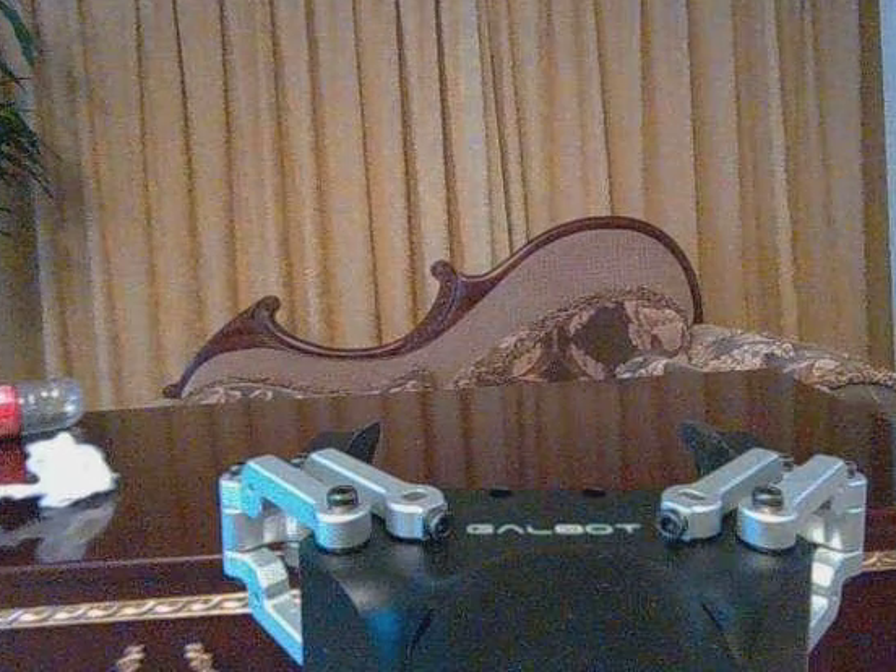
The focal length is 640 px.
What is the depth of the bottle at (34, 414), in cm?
74.2
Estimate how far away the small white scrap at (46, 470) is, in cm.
50.1
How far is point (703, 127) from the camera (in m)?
2.55
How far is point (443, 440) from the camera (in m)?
0.61
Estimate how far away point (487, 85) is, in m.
2.49
